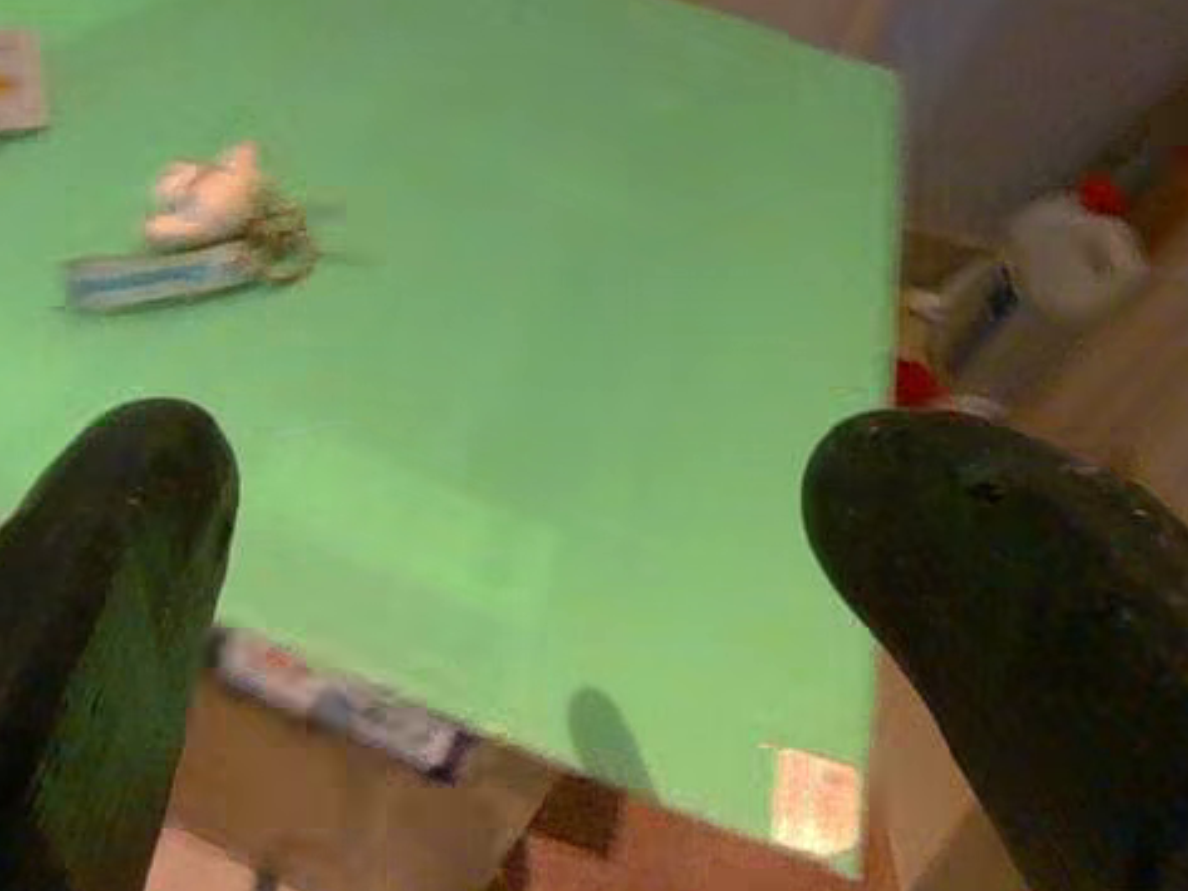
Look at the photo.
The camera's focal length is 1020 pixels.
**Would a 2 cm slot accommodate the small white plush charm near x=207, y=204 widthwise? (Y/N)**
N

